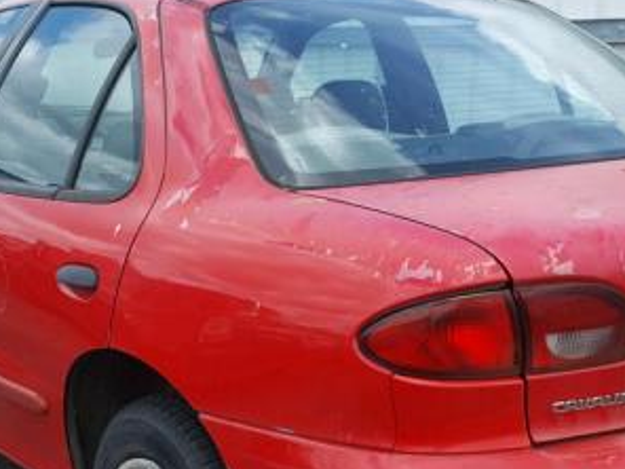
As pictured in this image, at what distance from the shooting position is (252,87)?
9.25ft

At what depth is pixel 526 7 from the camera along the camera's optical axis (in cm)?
364

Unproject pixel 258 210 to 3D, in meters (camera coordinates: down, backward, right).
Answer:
(-0.05, -2.53, -0.10)

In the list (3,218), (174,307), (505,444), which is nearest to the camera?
(505,444)

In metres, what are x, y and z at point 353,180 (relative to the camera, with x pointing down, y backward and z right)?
(-0.11, -2.58, 0.08)

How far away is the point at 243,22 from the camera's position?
3012mm

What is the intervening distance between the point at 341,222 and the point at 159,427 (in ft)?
2.02

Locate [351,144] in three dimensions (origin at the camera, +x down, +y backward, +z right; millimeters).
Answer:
(-183, -2697, 80)

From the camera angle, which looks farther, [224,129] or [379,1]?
[379,1]

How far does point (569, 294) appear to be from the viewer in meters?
2.19

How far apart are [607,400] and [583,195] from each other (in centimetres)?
42

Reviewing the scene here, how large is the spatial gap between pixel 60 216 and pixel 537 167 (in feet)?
3.61

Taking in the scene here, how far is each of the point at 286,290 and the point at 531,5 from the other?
166cm

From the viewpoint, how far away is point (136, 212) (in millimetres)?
2808

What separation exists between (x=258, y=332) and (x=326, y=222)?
0.23m

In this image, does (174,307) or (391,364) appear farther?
(174,307)

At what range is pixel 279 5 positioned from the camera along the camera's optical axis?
3120mm

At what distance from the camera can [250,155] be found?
2.66m

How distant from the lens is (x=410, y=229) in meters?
2.28

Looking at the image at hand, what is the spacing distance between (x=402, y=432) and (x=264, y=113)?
853 millimetres

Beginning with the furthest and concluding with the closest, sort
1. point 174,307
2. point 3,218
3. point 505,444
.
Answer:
point 3,218
point 174,307
point 505,444

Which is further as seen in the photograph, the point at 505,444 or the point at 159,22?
the point at 159,22

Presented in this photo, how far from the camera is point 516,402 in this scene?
7.14 feet
